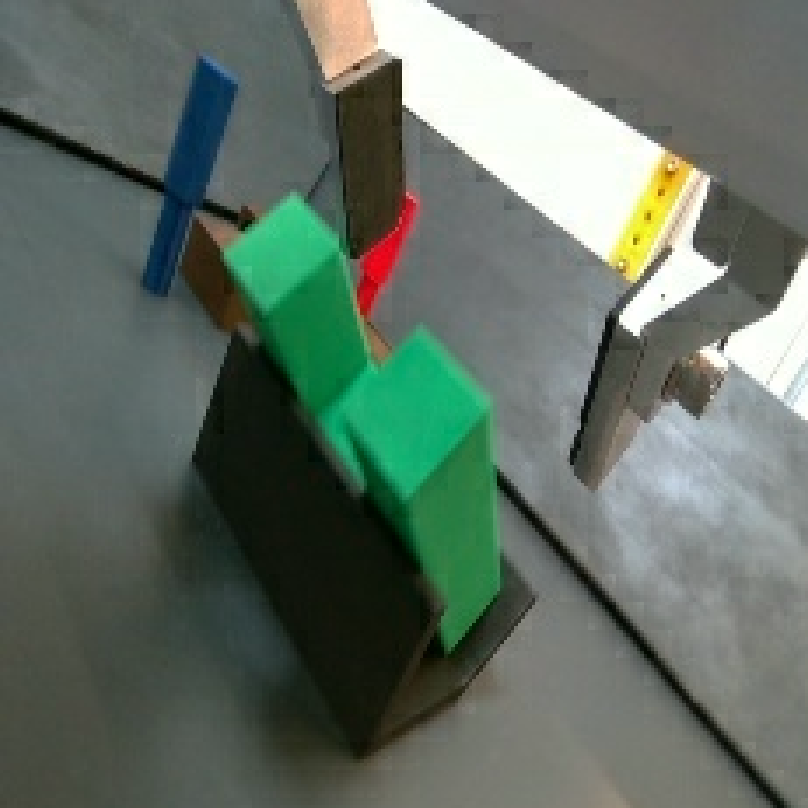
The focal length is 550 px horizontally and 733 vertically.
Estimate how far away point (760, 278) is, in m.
0.083
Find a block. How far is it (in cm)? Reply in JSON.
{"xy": [421, 431], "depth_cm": 14.3}
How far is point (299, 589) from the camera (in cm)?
18.6
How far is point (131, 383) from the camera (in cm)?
23.8
